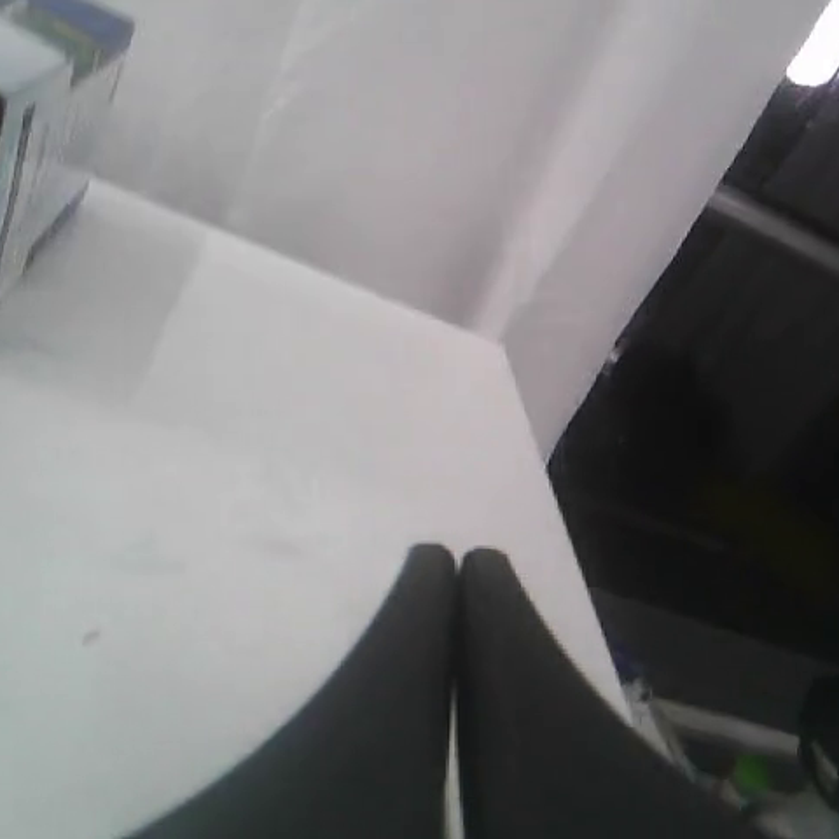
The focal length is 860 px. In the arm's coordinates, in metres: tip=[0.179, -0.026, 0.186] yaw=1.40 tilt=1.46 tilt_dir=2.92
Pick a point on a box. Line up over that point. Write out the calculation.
Box: at (7, 79)
Going straight down, the gripper lands: below the picture
Error right in the picture ≈ -0.196 m
Error up in the picture ≈ 0.330 m
Picture right, in the arm's axes = (cos(yaw), sin(yaw)) = (cos(1.40), sin(1.40)) = (0.170, 0.985)
Picture up, in the arm's axes = (-sin(yaw), cos(yaw)) = (-0.985, 0.170)
Move = error right · picture right + error up · picture up = -0.196 · (0.170, 0.985) + 0.330 · (-0.985, 0.170) = (-0.358, -0.137) m
Goal = tip + move = (0.179, -0.026) + (-0.358, -0.137) = (-0.179, -0.163) m
Length of the move = √((-0.358)² + (-0.137)²) = 0.383 m
Lined up before the move (within 0.02 m)? 0.383 ≥ 0.02, so no
